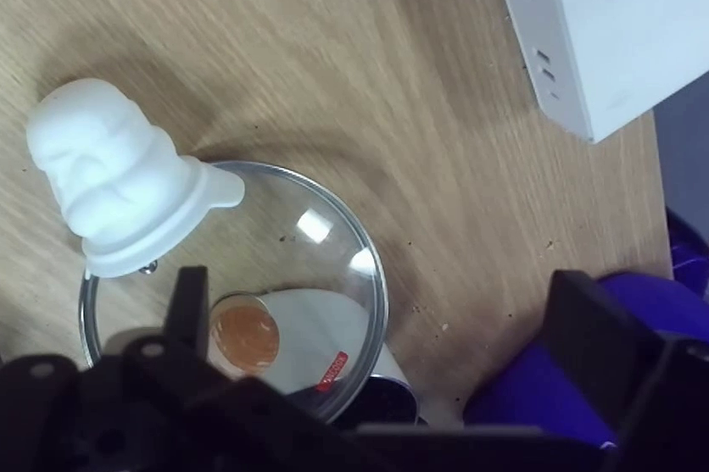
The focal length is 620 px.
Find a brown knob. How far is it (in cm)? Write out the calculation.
Position in the image: (246, 336)
Edges: (224, 297), (266, 367)
Size in pixels = √((266 - 224)² + (367 - 297)²) = 82 px
Physical size ≈ 4.1 cm
Depth = focal length × physical size / size in pixels = 620 × 4.1 / 82 = 31.0 cm
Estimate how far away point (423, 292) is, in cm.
48.4
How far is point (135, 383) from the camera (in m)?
0.109
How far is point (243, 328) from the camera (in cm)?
30.4
